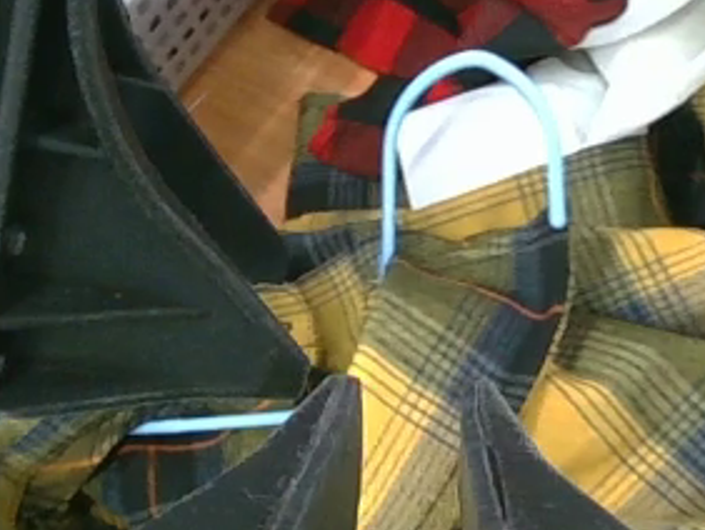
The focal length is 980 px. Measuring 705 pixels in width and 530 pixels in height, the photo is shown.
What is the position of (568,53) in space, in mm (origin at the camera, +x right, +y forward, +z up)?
(73, 324, 71)

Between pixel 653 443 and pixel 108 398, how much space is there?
0.446 ft

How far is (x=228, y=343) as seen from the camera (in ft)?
0.768

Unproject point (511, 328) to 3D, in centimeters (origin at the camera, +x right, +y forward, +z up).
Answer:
(4.1, 24.6, -1.6)

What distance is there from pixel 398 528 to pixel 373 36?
249mm

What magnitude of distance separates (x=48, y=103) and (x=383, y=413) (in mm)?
101

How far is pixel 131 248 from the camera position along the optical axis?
214 millimetres

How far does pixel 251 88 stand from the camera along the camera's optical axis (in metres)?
0.428

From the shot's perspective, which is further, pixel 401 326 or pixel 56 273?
pixel 401 326

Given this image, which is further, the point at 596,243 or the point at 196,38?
the point at 196,38

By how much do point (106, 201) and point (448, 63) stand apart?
0.151 m

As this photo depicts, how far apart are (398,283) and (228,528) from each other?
0.165 m

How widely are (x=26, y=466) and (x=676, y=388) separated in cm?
19.6

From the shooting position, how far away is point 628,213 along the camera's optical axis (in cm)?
29.8

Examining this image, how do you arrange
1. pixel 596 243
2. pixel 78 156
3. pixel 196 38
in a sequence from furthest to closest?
pixel 196 38 → pixel 596 243 → pixel 78 156

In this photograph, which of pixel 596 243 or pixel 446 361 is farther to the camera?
pixel 596 243

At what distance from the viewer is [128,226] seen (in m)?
0.211

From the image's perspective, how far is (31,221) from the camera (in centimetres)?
20.5

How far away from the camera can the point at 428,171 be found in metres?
0.315

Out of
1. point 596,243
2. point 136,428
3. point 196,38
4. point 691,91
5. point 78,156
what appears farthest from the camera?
point 196,38

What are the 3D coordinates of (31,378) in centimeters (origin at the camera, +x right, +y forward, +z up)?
(-7.0, 22.1, -2.5)

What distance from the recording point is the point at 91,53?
0.182 metres

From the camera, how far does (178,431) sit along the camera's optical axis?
0.326m
